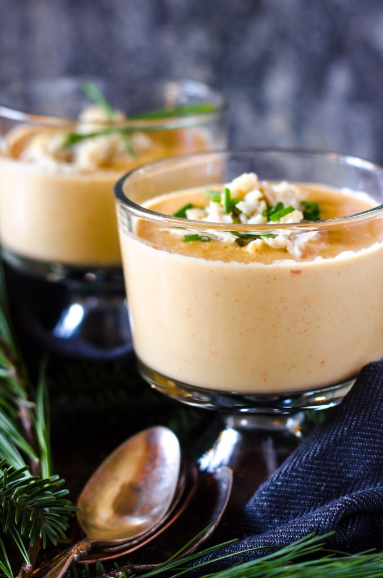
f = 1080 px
- Give the range difference of the spot at 71,256 relative to the spot at 167,476. No need to be exact.
- Roughly 9cm.
- How far is the spoon bowl located at 132,487 from where the picture was taken? No need to be exact.
- Roughly 36cm.
- Need the closer of the spot at 364,272 and the spot at 121,90 to the camera.
- The spot at 364,272.
- Let me check the distance from the spoon bowl located at 132,487 to the spot at 121,90. No need to be exact.
- Roughly 23cm.
- Taking depth into account, what's the distance between the spot at 167,476 and the spot at 71,256? No need to be exact.
- Roughly 13cm.
